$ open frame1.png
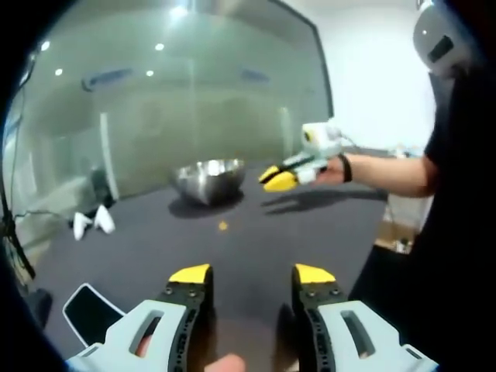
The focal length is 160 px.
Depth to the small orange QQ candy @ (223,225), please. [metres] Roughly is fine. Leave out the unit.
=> 0.30
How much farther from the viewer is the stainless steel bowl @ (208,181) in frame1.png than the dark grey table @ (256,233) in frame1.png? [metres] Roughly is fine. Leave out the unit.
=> 0.06
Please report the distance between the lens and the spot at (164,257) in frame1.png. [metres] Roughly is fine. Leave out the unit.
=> 0.21
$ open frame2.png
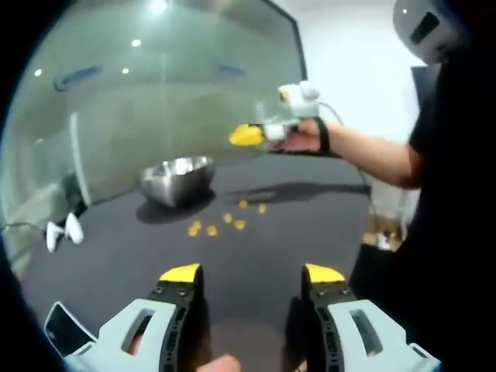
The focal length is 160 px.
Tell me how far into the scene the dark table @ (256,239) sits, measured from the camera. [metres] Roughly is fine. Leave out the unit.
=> 0.23
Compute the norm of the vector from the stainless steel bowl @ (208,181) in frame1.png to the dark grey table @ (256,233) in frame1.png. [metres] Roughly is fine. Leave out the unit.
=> 0.15
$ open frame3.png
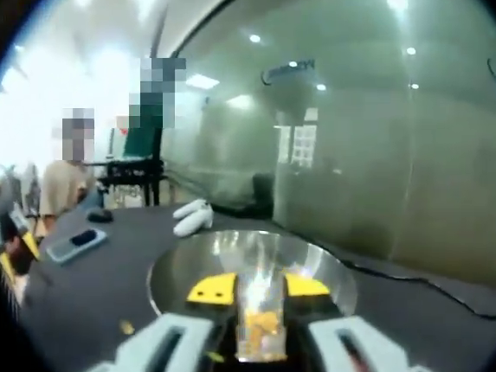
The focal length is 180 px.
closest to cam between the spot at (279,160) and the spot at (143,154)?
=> spot at (279,160)
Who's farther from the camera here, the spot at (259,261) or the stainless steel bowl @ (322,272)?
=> spot at (259,261)
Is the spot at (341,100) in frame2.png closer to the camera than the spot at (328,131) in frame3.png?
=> no
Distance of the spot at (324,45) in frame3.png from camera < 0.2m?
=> no
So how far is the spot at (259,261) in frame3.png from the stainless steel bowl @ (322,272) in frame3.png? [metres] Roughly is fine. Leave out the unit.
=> 0.08
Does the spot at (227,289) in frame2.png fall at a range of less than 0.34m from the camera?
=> yes
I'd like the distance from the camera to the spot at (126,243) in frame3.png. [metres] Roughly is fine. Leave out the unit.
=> 0.33
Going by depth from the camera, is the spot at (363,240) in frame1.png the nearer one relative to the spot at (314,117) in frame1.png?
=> yes
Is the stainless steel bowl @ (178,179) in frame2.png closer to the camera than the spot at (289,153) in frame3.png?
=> yes
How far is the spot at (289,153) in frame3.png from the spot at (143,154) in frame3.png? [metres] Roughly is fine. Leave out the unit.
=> 0.63
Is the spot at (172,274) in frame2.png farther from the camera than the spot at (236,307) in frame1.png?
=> no
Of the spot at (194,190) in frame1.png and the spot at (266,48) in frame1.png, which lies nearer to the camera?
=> spot at (194,190) in frame1.png
